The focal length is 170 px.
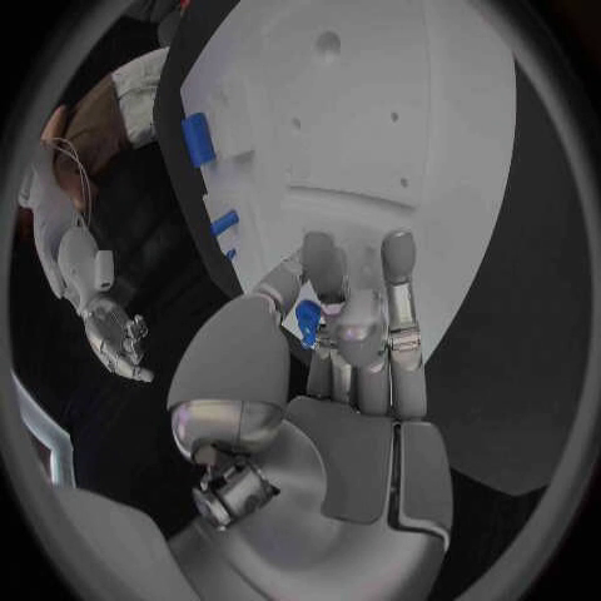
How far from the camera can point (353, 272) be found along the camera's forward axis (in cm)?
14.0

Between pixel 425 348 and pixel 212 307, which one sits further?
pixel 212 307

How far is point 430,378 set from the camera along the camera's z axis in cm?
15.9

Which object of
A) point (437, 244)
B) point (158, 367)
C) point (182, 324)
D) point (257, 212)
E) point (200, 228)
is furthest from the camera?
point (182, 324)

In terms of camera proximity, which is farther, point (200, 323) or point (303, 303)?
point (200, 323)

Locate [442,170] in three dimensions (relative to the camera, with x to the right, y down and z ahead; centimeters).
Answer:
(8.0, -6.0, 6.8)

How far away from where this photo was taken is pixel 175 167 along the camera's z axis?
12.68 inches

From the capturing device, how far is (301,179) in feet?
0.411

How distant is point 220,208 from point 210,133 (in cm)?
9.1

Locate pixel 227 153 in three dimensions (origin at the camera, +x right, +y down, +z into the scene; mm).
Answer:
(-77, -117, 136)

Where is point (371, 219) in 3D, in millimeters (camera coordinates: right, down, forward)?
(47, -46, 110)

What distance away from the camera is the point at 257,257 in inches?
9.18

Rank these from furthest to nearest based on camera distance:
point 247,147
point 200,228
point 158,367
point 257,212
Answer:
point 158,367 → point 200,228 → point 257,212 → point 247,147

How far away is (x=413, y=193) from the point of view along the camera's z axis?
0.261 feet

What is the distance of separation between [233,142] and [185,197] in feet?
1.234

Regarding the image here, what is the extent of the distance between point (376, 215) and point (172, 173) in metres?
0.574

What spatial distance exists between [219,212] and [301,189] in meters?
0.166

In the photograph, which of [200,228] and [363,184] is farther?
[200,228]

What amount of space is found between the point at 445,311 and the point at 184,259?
136.3 cm

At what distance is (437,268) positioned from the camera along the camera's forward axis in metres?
0.098

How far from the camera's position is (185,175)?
0.304 meters

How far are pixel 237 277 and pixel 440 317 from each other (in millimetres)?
389

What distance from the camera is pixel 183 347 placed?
0.798 metres
